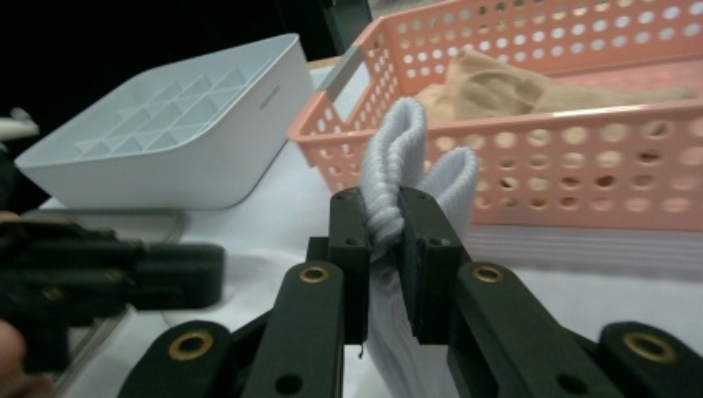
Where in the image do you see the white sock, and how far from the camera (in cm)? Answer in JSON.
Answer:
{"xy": [390, 166], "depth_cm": 10.5}

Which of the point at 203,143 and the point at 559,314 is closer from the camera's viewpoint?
the point at 559,314

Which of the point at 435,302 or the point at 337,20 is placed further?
the point at 337,20

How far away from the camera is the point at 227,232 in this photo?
0.316 meters

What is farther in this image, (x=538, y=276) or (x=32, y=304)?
(x=538, y=276)

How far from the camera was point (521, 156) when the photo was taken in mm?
183

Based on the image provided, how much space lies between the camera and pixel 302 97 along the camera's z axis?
43.1 centimetres

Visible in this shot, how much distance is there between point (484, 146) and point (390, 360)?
0.125m

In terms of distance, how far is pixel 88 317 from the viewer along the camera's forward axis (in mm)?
147

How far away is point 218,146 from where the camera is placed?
0.306m

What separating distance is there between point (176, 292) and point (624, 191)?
22.6cm

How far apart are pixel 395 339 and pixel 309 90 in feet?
1.288

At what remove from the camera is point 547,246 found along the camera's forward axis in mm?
206

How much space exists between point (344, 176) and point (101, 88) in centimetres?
123.2

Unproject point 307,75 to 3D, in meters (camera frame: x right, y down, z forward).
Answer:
(-0.053, -0.151, 0.442)

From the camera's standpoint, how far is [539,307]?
0.061 meters

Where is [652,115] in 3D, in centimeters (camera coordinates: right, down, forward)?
(12.4, -3.4, 14.6)

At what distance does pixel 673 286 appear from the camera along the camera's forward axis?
0.170m
